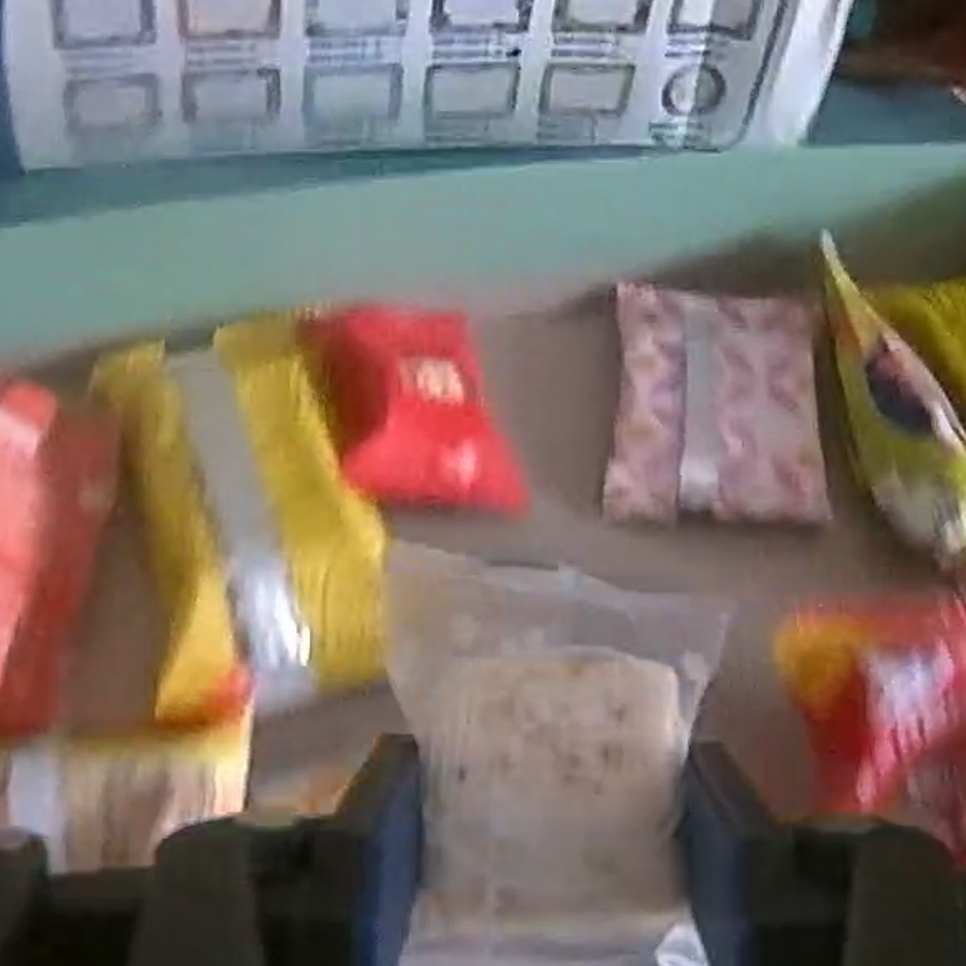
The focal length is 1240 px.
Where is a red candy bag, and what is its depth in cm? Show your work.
Location: (416, 428)
Opposite edges: (335, 432), (483, 400)
Size in pixels = sqrt((483 - 335)^2 + (432 - 400)^2) = 151 px
Physical size: about 3.9 cm
Distance from the camera = focal length * physical size / size in pixels = 1240 * 3.9 / 151 = 32.0 cm
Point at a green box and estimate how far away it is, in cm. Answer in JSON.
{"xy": [30, 292], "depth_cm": 30.5}
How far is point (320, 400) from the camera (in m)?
0.316
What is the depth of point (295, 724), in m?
0.264
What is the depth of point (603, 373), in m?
0.359
